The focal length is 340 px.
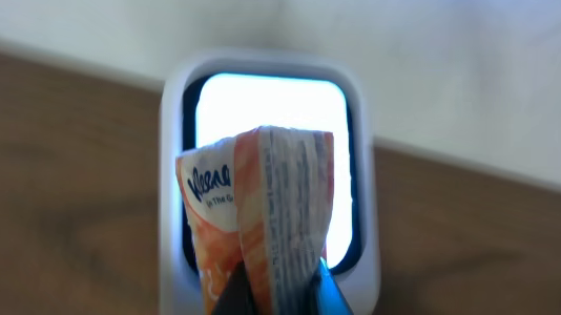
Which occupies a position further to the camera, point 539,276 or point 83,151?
point 539,276

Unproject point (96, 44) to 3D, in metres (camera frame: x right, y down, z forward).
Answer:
(-0.123, -0.075, 0.226)

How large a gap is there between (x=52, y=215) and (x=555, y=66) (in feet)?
1.412

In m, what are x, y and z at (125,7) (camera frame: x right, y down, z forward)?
(-0.110, -0.106, 0.241)

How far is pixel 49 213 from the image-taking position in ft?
0.573

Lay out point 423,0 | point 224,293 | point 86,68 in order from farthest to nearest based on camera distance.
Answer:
point 423,0 > point 86,68 > point 224,293

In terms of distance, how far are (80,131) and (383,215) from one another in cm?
19.7

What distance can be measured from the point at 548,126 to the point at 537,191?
2.69 inches

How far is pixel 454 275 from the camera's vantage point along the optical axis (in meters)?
0.220

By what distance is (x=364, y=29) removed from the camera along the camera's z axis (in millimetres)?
295

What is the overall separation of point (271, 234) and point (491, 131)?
0.912 feet

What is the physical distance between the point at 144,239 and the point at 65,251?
38mm

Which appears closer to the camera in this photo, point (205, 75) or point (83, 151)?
point (205, 75)

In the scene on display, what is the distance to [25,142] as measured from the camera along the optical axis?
0.188 meters

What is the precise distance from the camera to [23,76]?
0.674 ft

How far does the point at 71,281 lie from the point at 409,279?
0.189 m

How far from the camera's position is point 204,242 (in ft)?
0.312

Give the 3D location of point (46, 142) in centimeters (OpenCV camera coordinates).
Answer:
(-13.3, -0.9, 19.1)

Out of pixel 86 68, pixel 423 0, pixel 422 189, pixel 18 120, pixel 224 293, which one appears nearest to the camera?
pixel 224 293

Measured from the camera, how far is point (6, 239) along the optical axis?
0.164 m

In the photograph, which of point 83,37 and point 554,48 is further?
point 554,48

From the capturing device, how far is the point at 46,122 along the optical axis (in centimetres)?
19.6

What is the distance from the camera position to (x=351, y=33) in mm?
291
